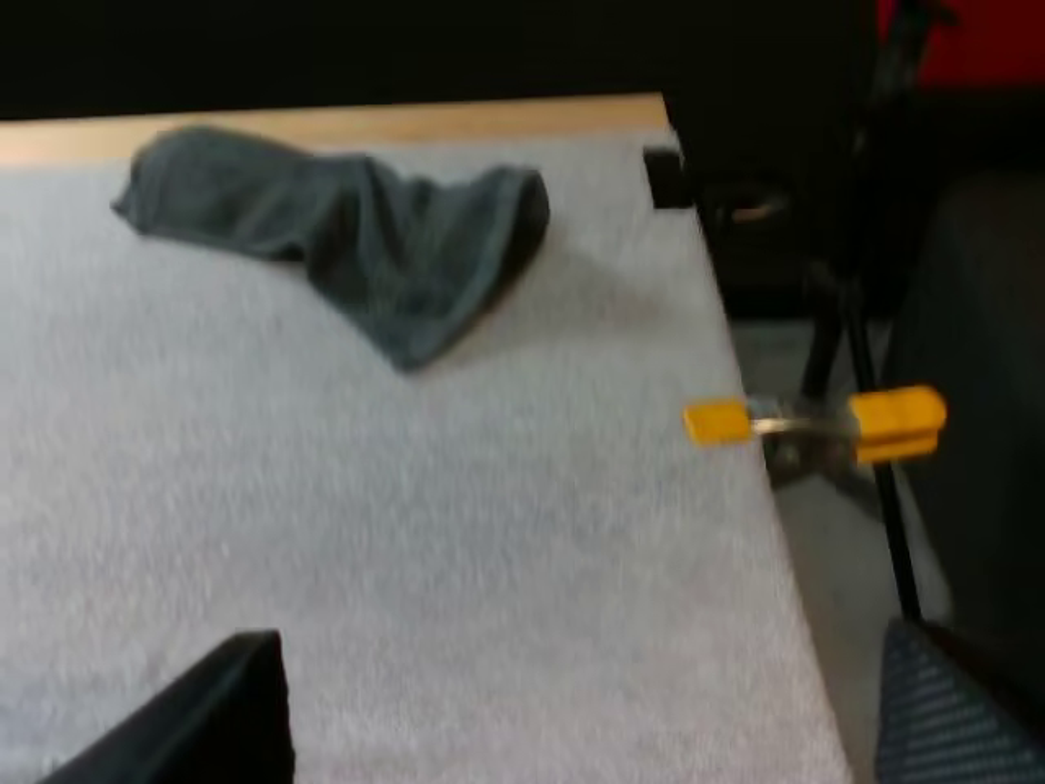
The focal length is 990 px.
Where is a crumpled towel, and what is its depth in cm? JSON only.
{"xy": [361, 221], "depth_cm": 59.1}
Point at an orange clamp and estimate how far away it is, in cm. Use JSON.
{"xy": [817, 418], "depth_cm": 54.3}
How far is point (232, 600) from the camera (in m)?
0.459
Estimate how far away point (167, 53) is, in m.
1.081
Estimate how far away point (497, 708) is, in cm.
41.5
